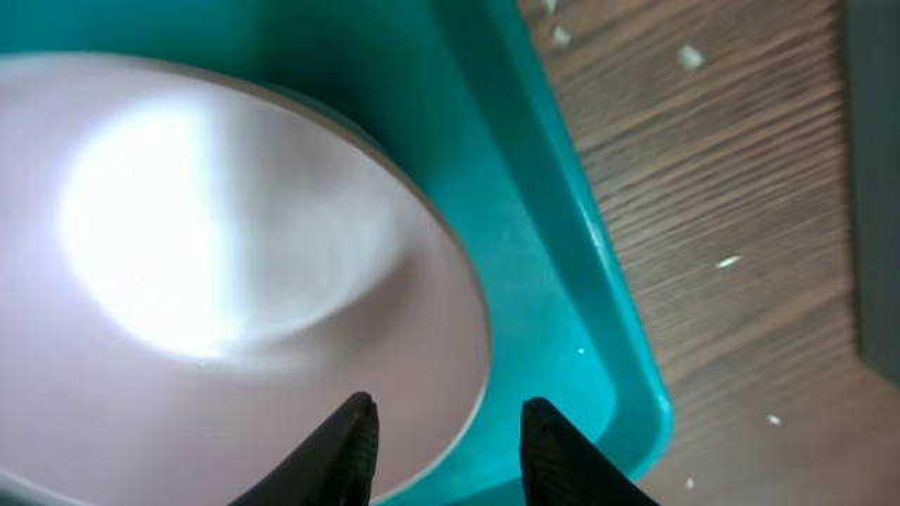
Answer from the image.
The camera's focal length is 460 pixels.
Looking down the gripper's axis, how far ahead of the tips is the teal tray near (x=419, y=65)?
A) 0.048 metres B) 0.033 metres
A
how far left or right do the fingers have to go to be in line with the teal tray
left by 0.007 metres
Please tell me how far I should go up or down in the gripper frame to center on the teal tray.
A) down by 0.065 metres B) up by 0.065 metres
B
